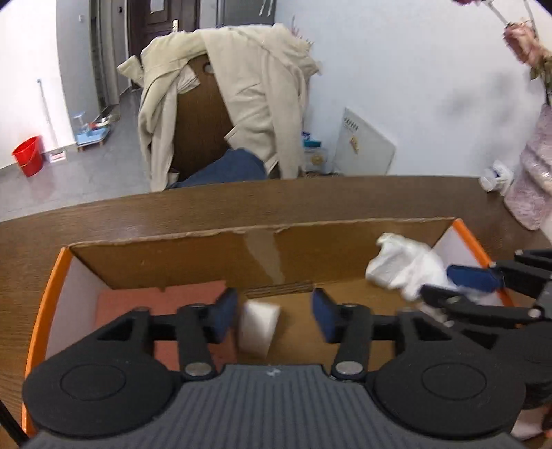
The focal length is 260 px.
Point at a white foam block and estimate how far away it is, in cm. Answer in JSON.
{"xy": [259, 328], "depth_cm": 15.5}
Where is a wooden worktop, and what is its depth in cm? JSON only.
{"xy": [104, 221], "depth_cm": 24.8}
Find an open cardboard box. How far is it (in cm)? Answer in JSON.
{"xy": [262, 256], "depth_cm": 18.1}
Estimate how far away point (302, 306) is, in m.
0.198
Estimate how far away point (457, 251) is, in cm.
18.6
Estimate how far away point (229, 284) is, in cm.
19.2
